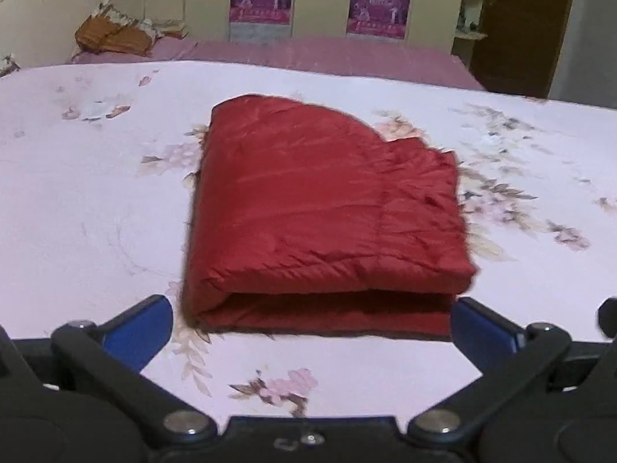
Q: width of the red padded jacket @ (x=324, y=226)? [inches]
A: 9.1
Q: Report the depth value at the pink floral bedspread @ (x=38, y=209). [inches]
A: 15.5
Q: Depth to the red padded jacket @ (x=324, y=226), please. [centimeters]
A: 31.9
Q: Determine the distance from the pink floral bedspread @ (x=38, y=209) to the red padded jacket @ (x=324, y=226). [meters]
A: 0.316
